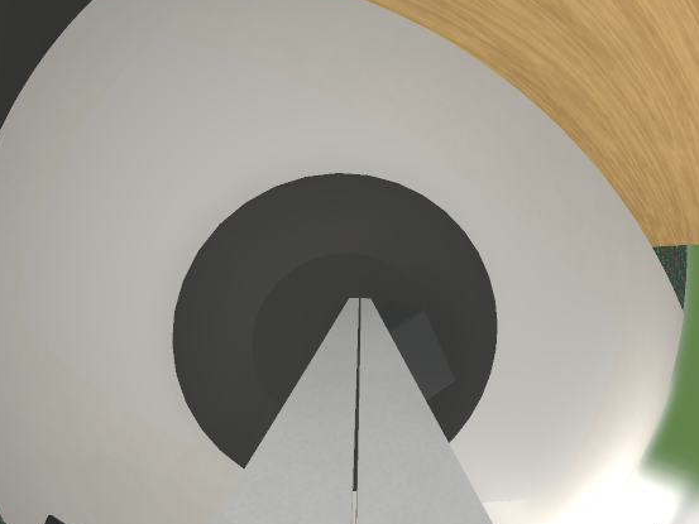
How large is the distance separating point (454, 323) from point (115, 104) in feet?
0.964

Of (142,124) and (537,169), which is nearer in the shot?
(142,124)

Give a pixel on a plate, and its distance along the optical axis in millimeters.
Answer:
(300, 289), 162 millimeters

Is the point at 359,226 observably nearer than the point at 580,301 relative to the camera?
Yes

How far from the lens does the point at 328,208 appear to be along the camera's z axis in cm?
15.7

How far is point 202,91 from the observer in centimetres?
15.4

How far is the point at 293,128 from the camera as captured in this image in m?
0.168

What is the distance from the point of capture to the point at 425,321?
0.425 feet

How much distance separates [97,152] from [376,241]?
20.8cm

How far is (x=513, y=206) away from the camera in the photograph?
0.678ft

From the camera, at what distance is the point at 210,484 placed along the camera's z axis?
14.4cm

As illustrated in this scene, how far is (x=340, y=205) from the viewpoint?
158 mm

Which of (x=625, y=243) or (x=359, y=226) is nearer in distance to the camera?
(x=359, y=226)

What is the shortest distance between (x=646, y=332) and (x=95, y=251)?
712 mm

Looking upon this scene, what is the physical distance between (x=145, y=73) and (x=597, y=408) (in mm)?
605

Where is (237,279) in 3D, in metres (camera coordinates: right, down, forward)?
(-0.061, 0.009, 0.147)

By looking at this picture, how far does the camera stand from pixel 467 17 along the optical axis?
1.040 feet

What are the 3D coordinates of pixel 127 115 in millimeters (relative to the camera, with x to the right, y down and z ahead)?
(-159, -105, 140)
